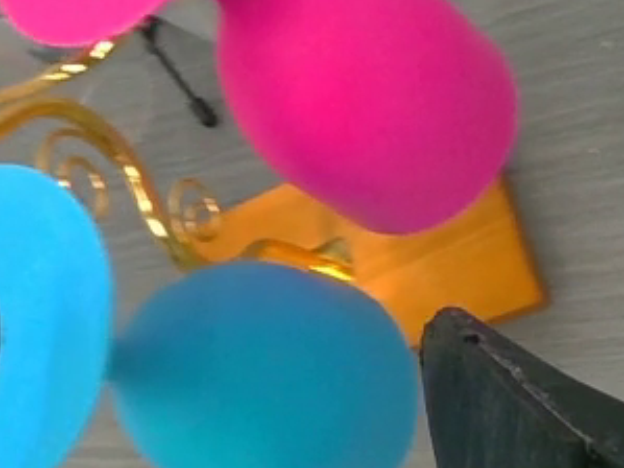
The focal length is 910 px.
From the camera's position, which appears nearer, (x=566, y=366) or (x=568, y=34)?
(x=566, y=366)

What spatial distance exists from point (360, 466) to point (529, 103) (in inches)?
10.99

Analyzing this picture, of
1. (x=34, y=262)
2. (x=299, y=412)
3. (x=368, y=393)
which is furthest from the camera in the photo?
(x=368, y=393)

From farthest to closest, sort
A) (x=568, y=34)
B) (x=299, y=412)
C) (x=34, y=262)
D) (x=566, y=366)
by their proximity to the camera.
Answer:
(x=568, y=34) > (x=566, y=366) > (x=299, y=412) > (x=34, y=262)

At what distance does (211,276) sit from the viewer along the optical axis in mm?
267

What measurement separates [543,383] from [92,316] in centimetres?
9.7

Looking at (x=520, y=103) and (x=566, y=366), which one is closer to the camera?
(x=566, y=366)

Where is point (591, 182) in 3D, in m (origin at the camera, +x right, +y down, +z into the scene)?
(0.141, -0.026, 0.474)

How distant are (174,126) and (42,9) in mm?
431

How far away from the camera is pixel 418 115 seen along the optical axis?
10.75 inches

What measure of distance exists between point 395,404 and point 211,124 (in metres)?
0.353

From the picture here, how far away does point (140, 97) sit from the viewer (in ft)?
2.136

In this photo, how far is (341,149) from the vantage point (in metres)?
0.270

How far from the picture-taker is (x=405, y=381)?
11.98 inches

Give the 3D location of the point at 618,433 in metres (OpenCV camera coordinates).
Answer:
(0.030, 0.020, 0.094)

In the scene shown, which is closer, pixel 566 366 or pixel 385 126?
pixel 385 126

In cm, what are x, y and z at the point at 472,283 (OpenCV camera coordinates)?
(8.1, 2.5, 47.3)

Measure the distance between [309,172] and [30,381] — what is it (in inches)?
4.98

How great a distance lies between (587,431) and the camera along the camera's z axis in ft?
0.308

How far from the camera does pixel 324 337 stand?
0.885 ft

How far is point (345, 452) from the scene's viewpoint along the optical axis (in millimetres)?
275

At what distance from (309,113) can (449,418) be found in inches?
5.57

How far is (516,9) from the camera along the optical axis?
51.6cm
